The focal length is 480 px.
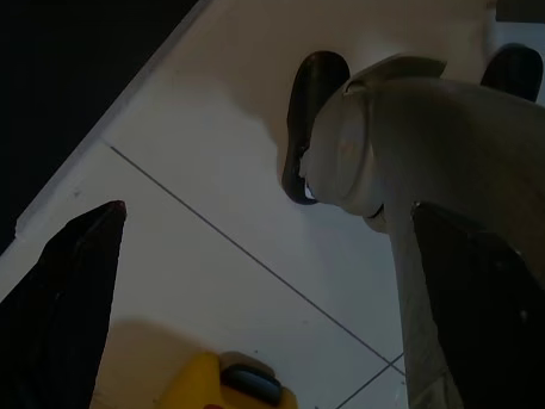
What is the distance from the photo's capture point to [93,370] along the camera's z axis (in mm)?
88

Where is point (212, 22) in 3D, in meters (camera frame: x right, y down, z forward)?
(-0.071, -0.219, 0.550)

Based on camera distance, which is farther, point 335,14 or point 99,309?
point 335,14

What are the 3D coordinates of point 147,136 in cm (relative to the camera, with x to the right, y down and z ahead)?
(-16.0, -8.7, 59.2)

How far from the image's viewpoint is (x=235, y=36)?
1.837ft

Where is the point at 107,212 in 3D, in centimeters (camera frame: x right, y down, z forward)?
(-3.5, 0.2, 9.8)

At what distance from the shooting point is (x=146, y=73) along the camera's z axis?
21.98 inches

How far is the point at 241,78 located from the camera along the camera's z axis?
57.9 cm

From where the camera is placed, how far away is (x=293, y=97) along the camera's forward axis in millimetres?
590

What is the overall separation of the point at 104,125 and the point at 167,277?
23.0 centimetres

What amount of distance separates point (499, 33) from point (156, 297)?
1.871ft

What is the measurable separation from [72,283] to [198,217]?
56.9cm

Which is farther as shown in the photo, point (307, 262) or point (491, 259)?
point (307, 262)

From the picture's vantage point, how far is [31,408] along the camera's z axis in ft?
0.23

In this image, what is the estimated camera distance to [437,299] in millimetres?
102

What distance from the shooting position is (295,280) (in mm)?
691

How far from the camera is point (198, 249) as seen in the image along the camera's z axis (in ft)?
2.16

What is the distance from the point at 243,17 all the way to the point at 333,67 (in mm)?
124

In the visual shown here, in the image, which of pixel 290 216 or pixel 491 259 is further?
pixel 290 216

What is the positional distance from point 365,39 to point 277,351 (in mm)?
465

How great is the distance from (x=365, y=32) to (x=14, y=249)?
544 mm
